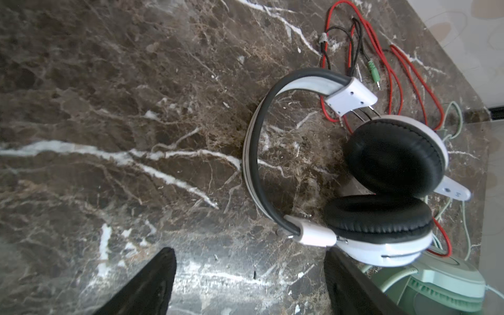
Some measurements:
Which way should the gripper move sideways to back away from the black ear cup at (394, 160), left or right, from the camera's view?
left

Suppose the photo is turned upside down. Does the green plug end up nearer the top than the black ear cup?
no

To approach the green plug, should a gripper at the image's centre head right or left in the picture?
right

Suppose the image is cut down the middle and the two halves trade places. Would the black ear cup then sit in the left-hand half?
yes

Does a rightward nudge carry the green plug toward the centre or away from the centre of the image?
away from the centre

